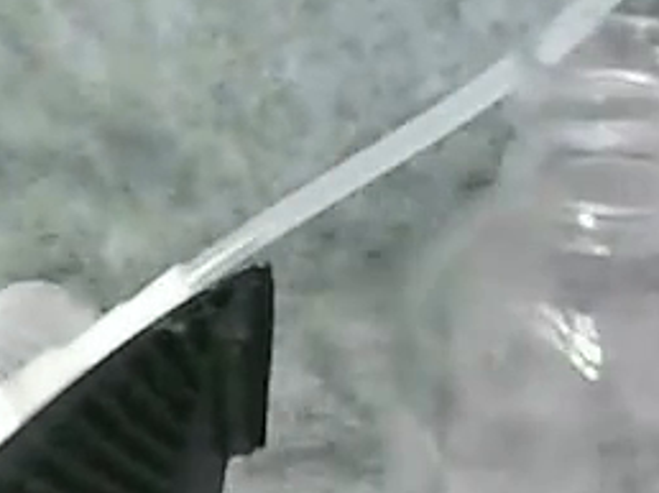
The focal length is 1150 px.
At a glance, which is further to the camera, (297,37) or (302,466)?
(302,466)

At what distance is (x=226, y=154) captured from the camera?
5.07 inches

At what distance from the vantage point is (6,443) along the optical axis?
0.343 feet

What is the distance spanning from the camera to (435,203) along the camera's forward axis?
131 mm

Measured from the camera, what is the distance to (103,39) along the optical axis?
0.123 m

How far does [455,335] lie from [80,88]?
5.2cm

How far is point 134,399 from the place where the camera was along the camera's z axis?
0.362 ft

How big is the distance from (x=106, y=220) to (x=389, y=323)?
0.115 feet

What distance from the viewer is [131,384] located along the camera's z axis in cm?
11.2

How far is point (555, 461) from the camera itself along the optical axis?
137mm

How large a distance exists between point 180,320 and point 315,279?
1.9cm

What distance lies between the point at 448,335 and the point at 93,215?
0.143ft

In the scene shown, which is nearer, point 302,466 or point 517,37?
point 517,37

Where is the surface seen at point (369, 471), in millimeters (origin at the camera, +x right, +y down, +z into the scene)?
(5, 28, 148)

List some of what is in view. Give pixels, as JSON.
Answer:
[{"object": "clear open bottle", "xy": [619, 358]}]

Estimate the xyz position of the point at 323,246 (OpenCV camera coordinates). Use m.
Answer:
(-0.001, 0.000, 0.134)

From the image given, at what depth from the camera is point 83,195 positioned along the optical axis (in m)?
0.131
